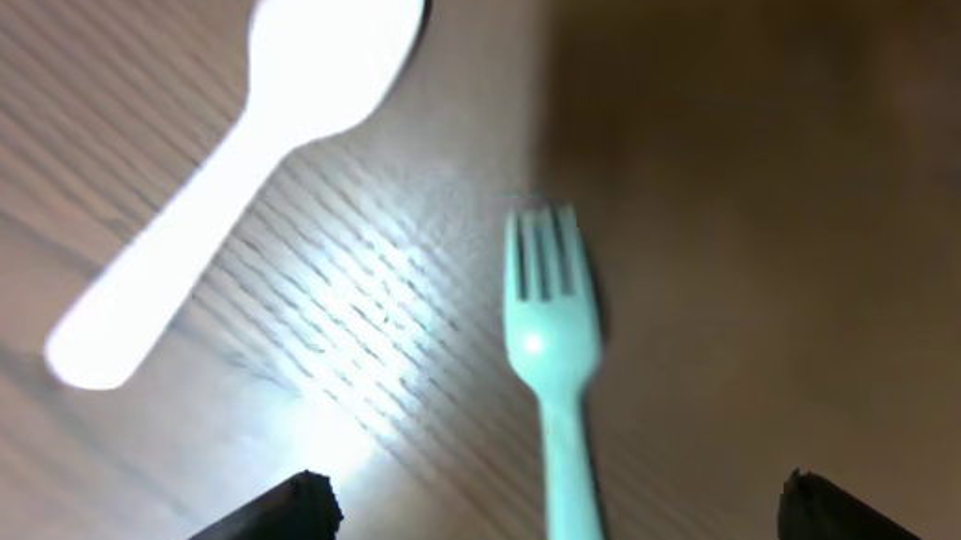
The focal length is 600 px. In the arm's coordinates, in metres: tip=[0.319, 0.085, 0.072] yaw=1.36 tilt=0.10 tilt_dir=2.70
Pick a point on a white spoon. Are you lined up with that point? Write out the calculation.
White spoon: at (233, 165)
Going straight down, the gripper lands at: (542, 317)
Error right in the picture ≈ -0.083 m
Error up in the picture ≈ 0.040 m
Picture right, in the arm's axes = (cos(yaw), sin(yaw)) = (cos(1.36), sin(1.36)) = (0.209, 0.978)
Picture up, in the arm's axes = (-sin(yaw), cos(yaw)) = (-0.978, 0.209)
Move = error right × picture right + error up × picture up = -0.083 × (0.209, 0.978) + 0.040 × (-0.978, 0.209) = (-0.056, -0.073) m
Goal = tip + move = (0.319, 0.085) + (-0.056, -0.073) = (0.263, 0.012) m
Distance to move = √((-0.056)² + (-0.073)²) = 0.092 m
Lined up (within 0.02 m)? 0.092 ≥ 0.02, so no
